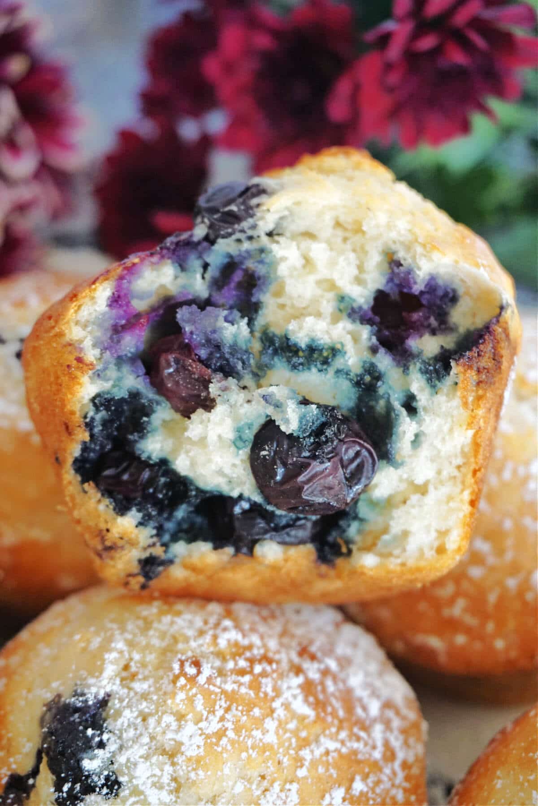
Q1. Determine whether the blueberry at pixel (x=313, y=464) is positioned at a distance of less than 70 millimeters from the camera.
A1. Nope

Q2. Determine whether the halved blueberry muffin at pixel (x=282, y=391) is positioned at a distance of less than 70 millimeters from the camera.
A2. Nope

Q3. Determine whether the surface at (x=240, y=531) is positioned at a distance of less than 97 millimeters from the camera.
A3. Nope

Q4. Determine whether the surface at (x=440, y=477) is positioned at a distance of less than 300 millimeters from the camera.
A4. Yep

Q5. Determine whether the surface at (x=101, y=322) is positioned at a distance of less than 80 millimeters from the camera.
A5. Nope

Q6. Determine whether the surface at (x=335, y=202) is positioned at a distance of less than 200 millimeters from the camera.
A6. Yep

